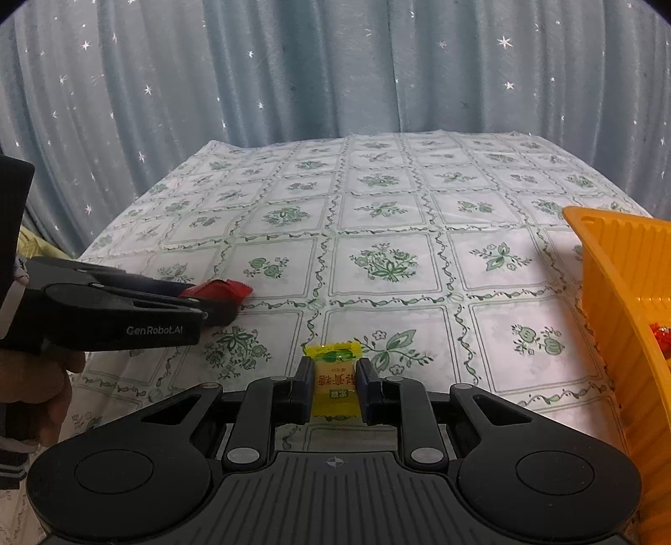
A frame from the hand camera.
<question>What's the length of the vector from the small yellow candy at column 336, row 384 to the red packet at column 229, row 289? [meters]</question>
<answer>Estimated: 0.13 meters.</answer>
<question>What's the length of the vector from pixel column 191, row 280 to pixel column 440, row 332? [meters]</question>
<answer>Estimated: 0.22 meters.</answer>
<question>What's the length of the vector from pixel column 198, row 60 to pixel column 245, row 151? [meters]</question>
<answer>Estimated: 0.26 meters.</answer>
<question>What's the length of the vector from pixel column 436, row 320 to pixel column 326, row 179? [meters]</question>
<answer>Estimated: 0.28 meters.</answer>
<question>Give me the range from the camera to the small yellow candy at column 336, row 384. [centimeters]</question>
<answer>About 13 centimeters.</answer>
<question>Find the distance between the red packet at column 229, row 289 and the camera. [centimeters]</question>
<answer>Maybe 22 centimeters.</answer>
